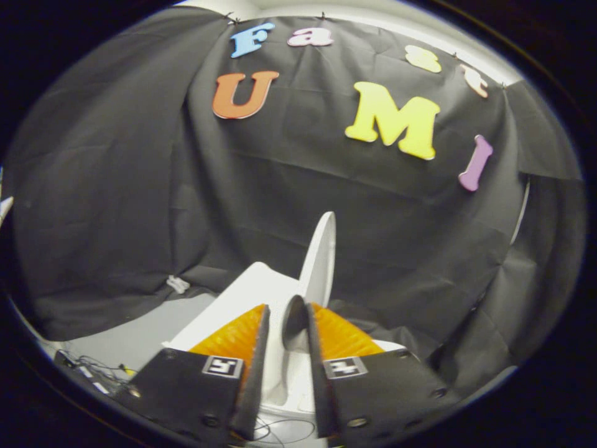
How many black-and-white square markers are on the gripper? There are two black-and-white square markers on the gripper.
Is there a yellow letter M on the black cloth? Yes, there is.
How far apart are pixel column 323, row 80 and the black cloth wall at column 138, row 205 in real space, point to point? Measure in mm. ~1074 mm
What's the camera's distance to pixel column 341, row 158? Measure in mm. ~797 mm
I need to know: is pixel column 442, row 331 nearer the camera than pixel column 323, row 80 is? Nope
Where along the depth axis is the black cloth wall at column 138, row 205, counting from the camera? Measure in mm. ~717 mm
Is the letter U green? No, it's orange-red.
